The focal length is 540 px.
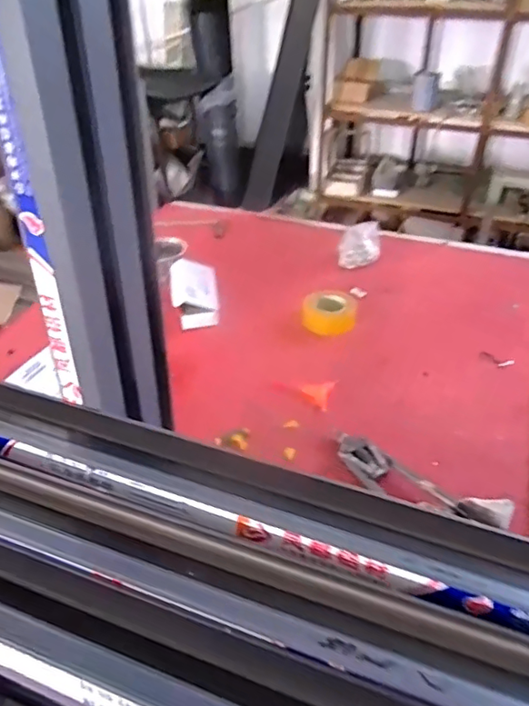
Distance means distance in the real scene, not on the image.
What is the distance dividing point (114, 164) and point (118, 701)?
42.6cm

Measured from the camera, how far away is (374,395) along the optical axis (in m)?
1.10

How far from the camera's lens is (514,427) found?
1.02 meters

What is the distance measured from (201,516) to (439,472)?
24.23 inches

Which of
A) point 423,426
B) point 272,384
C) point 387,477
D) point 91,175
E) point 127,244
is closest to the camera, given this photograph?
point 91,175

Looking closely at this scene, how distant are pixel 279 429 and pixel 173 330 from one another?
421 millimetres

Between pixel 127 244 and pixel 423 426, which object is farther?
pixel 423 426

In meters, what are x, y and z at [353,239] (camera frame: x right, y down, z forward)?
(0.258, -0.325, 1.553)

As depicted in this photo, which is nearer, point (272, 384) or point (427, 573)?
point (427, 573)

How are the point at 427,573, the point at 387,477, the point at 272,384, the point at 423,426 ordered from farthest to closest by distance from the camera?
the point at 272,384, the point at 423,426, the point at 387,477, the point at 427,573

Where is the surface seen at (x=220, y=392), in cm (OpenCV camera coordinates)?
(-9.3, 8.7, 114.4)

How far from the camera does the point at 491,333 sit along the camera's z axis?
1.30 m

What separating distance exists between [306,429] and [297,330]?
34.1 centimetres

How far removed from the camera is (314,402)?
1096 mm

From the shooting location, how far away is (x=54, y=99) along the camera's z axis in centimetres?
41.5

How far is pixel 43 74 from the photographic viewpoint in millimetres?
401

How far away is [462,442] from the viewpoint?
1.00m

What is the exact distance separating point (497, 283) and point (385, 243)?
33.7cm

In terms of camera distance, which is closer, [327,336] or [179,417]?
[179,417]

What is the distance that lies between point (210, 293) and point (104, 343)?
807 mm

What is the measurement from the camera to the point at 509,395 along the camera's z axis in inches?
43.16

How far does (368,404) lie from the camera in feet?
3.54

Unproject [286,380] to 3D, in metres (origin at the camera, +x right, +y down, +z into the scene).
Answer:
(0.050, 0.061, 1.166)
